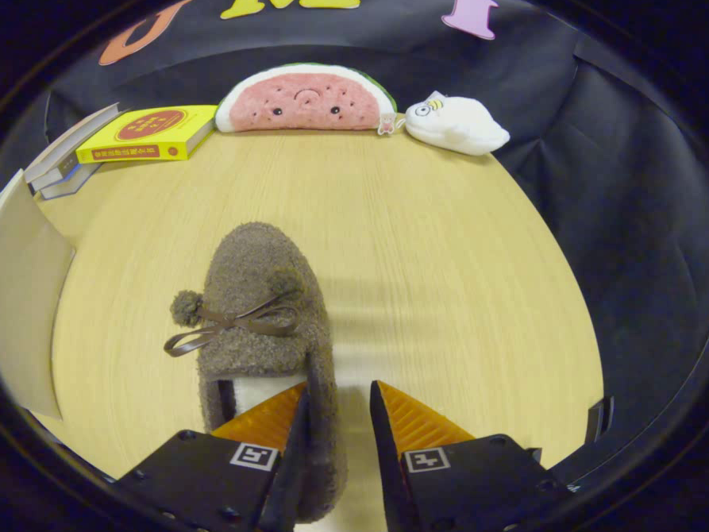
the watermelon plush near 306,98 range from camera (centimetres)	32
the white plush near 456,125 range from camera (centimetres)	36
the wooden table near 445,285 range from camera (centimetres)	24
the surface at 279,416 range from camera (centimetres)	9
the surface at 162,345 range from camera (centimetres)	16
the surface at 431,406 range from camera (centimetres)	17
